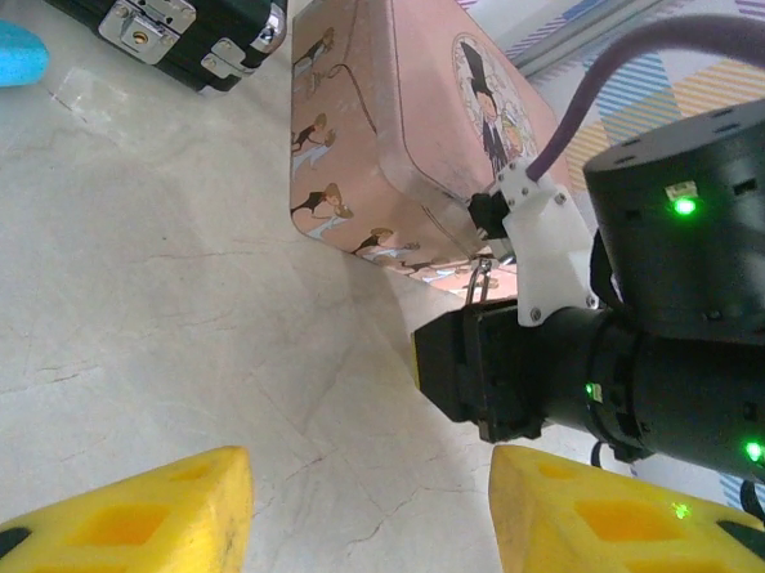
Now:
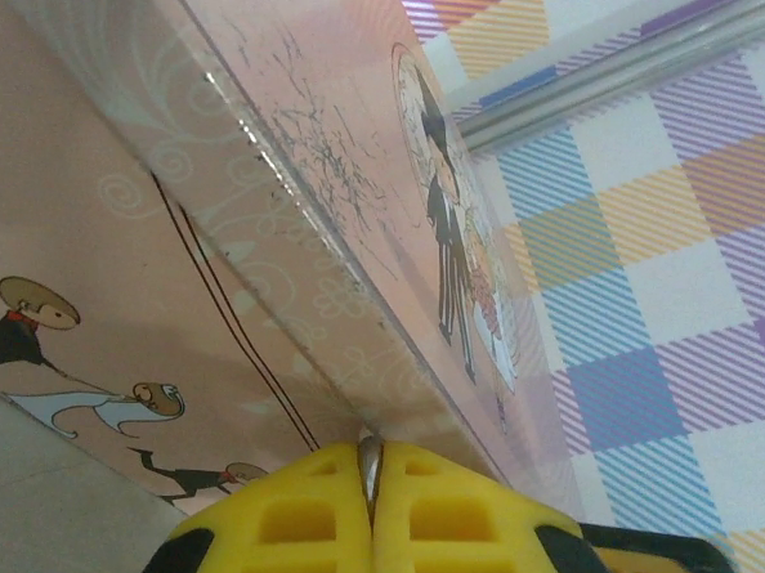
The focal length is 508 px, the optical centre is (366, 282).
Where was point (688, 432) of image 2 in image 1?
hidden
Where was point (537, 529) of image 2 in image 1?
on the gripper
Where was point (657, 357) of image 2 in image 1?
hidden
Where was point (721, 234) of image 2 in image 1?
out of view
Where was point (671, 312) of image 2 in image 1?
hidden
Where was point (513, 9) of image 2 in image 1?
out of view
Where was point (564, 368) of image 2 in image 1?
hidden
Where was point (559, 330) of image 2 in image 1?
hidden
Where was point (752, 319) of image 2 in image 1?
out of view
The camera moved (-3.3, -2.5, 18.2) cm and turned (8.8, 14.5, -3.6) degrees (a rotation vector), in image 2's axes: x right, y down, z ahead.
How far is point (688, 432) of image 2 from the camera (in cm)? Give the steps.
Match in image 1: hidden, so can't triangulate
Depth ≈ 48.2 cm
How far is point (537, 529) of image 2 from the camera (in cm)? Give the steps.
Match in image 1: it moves with the camera, so can't triangulate
Depth ≈ 6.2 cm
